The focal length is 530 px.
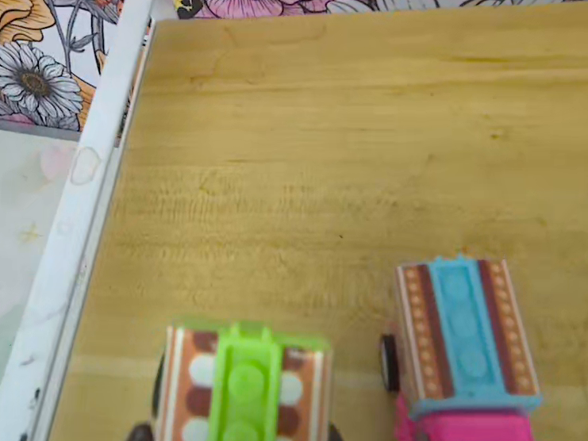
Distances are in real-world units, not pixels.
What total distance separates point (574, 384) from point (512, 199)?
51 mm

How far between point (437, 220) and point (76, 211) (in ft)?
0.354

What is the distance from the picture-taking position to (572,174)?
0.580 feet

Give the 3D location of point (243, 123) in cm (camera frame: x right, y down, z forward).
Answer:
(-2.0, -3.4, 19.3)

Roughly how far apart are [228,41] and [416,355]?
144mm

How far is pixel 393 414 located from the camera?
0.146 m

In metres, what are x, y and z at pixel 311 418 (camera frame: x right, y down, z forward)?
(0.002, 0.026, 0.082)

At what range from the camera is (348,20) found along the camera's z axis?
0.712ft

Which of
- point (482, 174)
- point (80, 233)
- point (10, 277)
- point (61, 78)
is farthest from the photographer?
point (61, 78)

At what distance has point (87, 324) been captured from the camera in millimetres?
159

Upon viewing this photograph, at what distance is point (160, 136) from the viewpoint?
7.56 inches

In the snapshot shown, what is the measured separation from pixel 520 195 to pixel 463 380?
0.077m

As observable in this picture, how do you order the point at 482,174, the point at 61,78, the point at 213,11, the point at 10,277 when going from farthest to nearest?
the point at 61,78
the point at 10,277
the point at 213,11
the point at 482,174

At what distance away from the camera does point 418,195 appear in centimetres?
17.5

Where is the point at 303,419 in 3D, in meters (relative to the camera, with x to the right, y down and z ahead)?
(0.001, 0.026, 0.081)

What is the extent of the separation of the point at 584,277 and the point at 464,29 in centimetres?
9.8

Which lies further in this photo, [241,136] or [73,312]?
[241,136]

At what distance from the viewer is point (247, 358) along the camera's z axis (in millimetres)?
82

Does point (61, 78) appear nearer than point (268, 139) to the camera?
No

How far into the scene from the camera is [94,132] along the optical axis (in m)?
0.162

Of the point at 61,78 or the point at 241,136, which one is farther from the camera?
the point at 61,78

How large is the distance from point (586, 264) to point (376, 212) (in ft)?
0.191

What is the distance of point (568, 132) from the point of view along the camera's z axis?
0.184 metres
